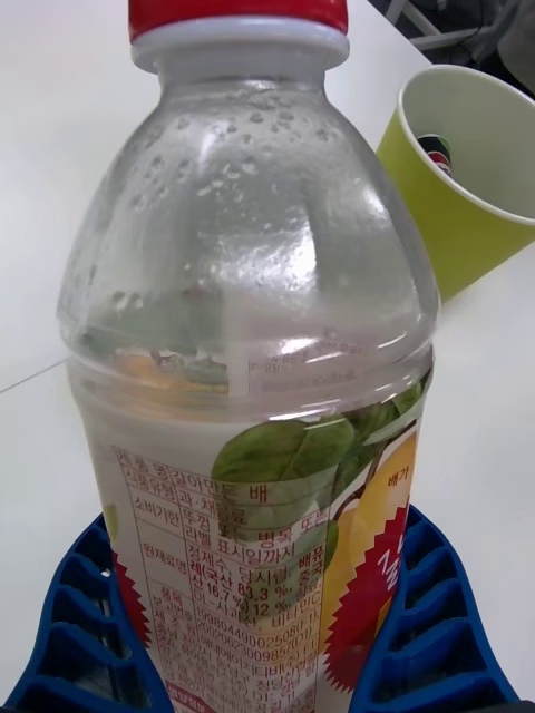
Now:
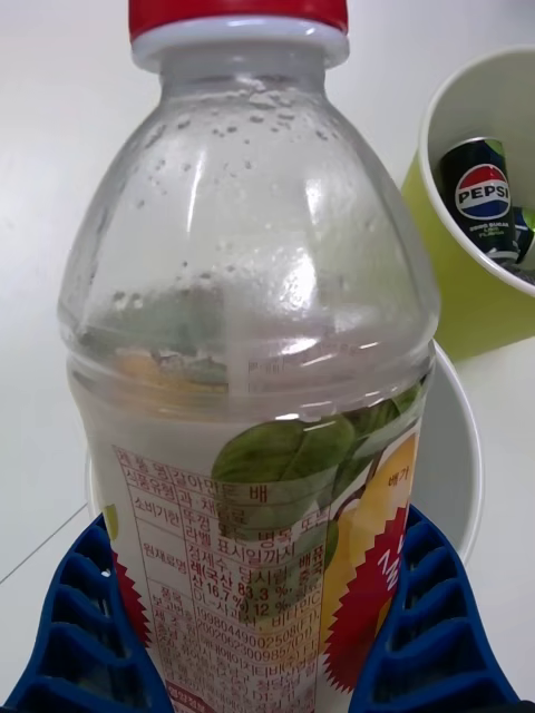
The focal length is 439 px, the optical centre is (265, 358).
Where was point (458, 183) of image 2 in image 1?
hidden
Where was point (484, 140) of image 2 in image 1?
[437, 137]
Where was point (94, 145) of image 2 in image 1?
[120, 97]
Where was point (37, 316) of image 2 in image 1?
[38, 207]
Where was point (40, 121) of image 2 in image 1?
[77, 69]
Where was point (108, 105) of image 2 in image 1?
[139, 74]
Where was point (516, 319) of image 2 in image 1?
[453, 242]
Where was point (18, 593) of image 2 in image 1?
out of view
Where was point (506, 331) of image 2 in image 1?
[443, 264]
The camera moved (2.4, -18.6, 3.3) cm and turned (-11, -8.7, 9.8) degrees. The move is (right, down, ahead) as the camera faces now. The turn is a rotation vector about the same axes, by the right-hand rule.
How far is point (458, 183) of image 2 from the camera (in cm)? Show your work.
Same point in image 1: hidden, so can't triangulate
Depth by eye ≈ 37.6 cm
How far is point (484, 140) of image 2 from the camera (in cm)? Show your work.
Same point in image 1: (437, 137)
Lens distortion: small
Without the rotation = (437, 137) rotated by (11, 8.7, -9.8) degrees = (492, -45)
Shift in y = -45 - 140 = -185 px
Pixels from centre = -45 - 358 = -403 px
Depth = (focal length * move down - pixels from centre * move ahead) / shift = (439 * (-18.6) - (-403) * 3.3) / (-185) = (-8165.4 - (-1329.9)) / (-185) = -6835.5 / (-185) = 36.9 cm
